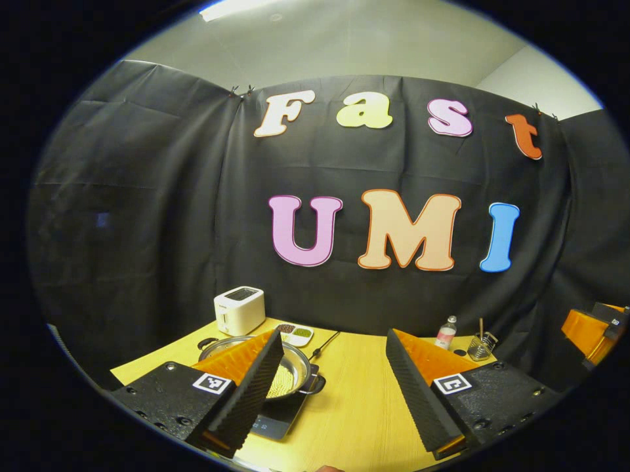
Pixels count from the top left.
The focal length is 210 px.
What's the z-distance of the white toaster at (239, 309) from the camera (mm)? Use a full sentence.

The white toaster at (239, 309) is at a depth of 650 millimetres.

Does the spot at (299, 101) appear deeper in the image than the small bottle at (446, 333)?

Yes.

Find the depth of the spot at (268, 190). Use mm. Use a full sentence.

The range from the camera to the spot at (268, 190) is 809 millimetres.

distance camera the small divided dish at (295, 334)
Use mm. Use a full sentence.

The camera depth at the small divided dish at (295, 334) is 692 millimetres.

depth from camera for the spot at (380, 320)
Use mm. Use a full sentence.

The camera is separated from the spot at (380, 320) by 696 millimetres.

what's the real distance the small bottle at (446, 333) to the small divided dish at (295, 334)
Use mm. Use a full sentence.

The 3D distance between the small bottle at (446, 333) and the small divided dish at (295, 334) comes to 527 millimetres.

